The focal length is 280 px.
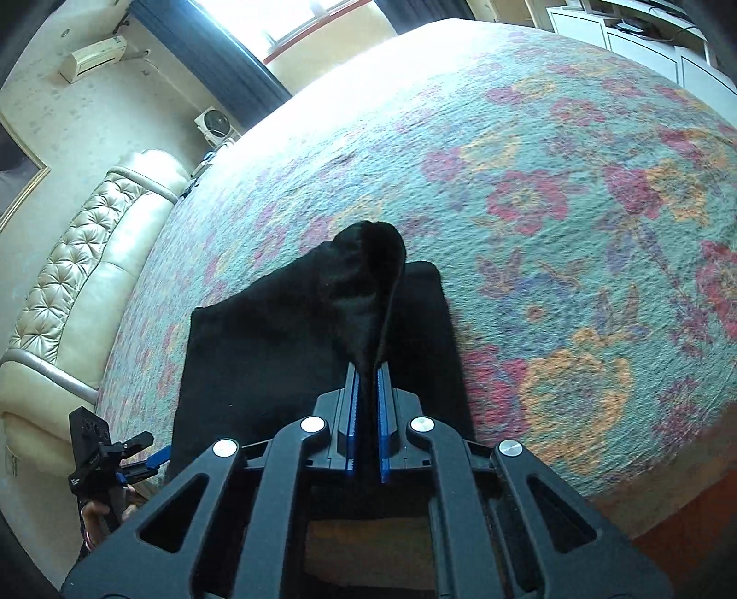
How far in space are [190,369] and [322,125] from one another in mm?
613

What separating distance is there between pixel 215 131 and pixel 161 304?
2.28 metres

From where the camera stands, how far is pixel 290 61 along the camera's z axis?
1.99 m

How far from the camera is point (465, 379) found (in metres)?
0.18

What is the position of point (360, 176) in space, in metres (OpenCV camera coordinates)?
(-0.012, -0.172, 0.378)

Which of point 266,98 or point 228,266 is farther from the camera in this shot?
point 266,98

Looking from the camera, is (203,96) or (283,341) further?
(203,96)

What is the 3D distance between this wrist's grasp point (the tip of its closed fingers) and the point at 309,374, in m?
0.11

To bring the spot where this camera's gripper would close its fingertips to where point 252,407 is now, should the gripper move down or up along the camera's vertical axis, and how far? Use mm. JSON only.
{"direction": "down", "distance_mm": 63}

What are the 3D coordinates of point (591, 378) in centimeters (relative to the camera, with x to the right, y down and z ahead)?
(13.6, 4.9, 13.1)

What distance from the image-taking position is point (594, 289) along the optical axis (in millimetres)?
152

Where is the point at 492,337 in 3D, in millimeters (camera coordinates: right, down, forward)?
(84, 26, 183)

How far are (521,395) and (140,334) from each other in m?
0.95

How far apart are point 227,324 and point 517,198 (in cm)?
32.5

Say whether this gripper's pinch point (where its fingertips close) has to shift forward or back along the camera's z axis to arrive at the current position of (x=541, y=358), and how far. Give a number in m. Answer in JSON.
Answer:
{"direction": "forward", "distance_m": 0.027}

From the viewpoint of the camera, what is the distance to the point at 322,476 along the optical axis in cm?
6.5

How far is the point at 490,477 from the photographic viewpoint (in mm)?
61

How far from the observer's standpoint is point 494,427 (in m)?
0.15

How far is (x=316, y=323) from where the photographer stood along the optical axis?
233mm

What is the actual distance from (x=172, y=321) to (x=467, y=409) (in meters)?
0.61

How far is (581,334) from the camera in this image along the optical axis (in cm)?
14.7

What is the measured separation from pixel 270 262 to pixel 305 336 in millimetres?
192

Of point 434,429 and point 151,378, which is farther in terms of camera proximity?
point 151,378

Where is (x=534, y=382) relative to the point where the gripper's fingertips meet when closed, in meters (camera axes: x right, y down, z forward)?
(0.103, 0.016, 0.023)

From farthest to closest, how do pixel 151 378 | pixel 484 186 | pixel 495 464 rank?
pixel 151 378, pixel 484 186, pixel 495 464

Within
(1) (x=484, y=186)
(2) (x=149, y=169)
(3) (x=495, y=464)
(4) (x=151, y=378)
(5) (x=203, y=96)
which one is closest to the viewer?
(3) (x=495, y=464)

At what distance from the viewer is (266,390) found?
0.769 feet
